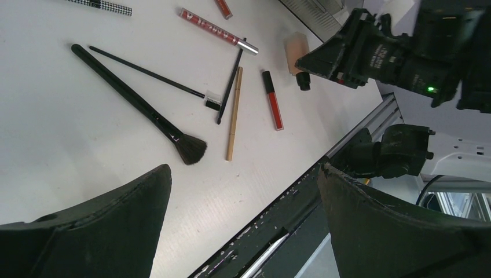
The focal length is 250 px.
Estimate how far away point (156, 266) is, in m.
0.29
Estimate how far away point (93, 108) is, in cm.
27.6
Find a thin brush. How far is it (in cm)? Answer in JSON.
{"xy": [190, 146], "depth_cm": 32.3}
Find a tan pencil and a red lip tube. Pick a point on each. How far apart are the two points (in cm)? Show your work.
Tan pencil: pixel (239, 70), depth ≈ 39.8 cm
Red lip tube: pixel (266, 75), depth ≈ 42.5 cm
Offset across the image ≈ 4.6 cm
Depth offset = 42.5 - 39.8 = 2.7 cm
Total distance = √(offset across the image² + depth offset²) = √(4.6² + 2.7²) = 5.3 cm
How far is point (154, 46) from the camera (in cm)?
32.7
